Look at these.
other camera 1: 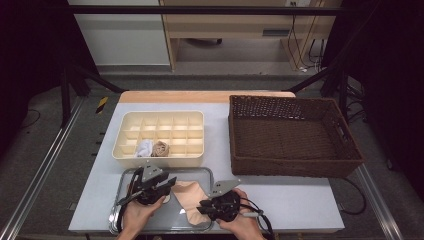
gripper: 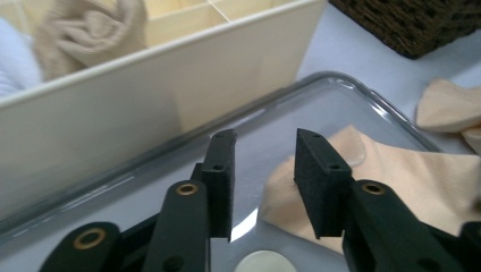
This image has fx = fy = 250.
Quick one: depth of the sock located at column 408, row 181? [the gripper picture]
~14.0cm
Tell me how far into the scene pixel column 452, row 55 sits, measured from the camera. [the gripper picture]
~23.2cm
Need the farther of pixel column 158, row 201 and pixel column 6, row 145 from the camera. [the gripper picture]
Pixel column 158, row 201
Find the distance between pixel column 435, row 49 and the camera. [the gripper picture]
~23.5cm
